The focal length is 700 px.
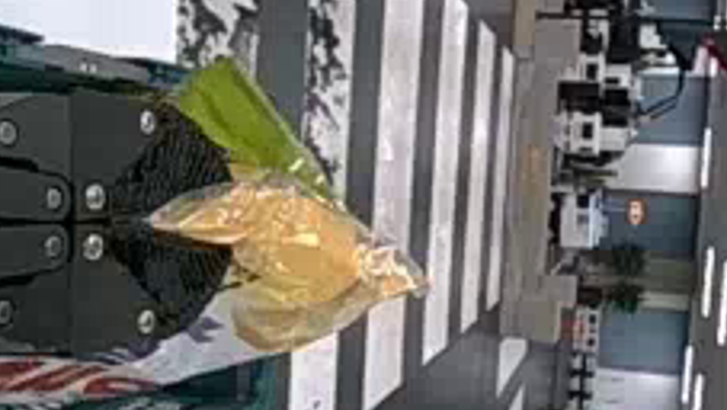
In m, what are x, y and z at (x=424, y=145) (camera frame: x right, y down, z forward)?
(0.348, -0.327, 3.856)

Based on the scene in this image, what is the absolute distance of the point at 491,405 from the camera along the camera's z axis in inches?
253.99

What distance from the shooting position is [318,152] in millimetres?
2603

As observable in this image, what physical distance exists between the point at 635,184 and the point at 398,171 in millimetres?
11672

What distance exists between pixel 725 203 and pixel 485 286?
6.688 metres

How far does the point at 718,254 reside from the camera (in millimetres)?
10747

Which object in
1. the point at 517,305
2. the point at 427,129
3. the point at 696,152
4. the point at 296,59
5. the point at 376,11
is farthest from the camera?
the point at 696,152

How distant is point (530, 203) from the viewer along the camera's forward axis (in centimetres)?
703.1

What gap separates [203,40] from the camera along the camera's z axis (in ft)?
6.291

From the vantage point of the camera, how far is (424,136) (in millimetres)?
3843

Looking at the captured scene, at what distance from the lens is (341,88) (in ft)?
9.004

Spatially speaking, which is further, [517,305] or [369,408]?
[517,305]

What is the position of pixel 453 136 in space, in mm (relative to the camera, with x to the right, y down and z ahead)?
(577, -434, 4377)

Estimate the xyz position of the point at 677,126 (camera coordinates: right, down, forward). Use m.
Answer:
(6.409, -1.610, 13.541)

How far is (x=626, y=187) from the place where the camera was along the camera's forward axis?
1385.5 cm

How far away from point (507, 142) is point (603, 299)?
8816 mm

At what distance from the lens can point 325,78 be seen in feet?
8.591

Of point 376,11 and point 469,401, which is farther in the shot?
point 469,401

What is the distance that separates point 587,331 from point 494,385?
8185mm

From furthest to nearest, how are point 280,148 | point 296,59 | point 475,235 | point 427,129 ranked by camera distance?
1. point 475,235
2. point 427,129
3. point 296,59
4. point 280,148

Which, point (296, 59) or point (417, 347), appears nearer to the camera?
point (296, 59)

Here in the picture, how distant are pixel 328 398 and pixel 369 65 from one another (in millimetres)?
1406

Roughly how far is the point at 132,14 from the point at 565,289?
7850 mm
